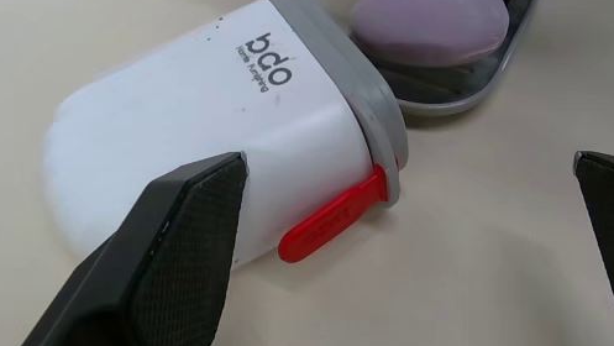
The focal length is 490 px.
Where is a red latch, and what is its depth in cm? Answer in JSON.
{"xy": [346, 209], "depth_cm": 11.7}
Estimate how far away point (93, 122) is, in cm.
11.9
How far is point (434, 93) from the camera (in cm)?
14.6
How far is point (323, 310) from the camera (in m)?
0.110
